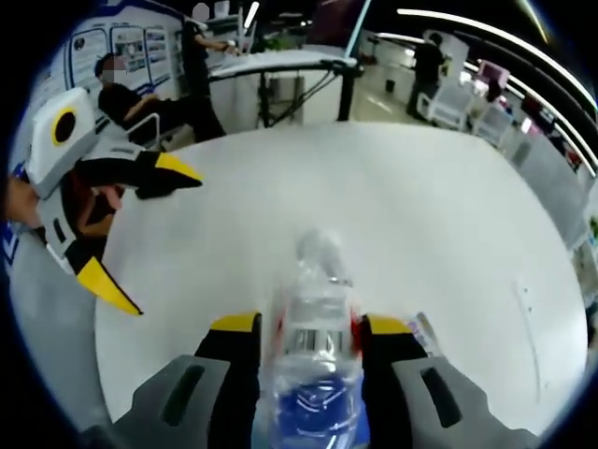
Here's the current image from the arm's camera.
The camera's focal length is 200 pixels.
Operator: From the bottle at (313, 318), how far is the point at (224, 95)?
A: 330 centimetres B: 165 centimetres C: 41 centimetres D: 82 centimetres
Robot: B: 165 centimetres
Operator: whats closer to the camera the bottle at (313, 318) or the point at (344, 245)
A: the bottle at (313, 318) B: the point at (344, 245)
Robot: A: the bottle at (313, 318)
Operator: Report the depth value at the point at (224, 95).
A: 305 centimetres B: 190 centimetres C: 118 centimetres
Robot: C: 118 centimetres
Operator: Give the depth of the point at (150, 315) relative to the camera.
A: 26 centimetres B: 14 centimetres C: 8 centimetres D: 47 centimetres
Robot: B: 14 centimetres
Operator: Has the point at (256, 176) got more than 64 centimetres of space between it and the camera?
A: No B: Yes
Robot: A: No
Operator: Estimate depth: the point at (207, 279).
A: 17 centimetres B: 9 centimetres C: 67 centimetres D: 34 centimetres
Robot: A: 17 centimetres
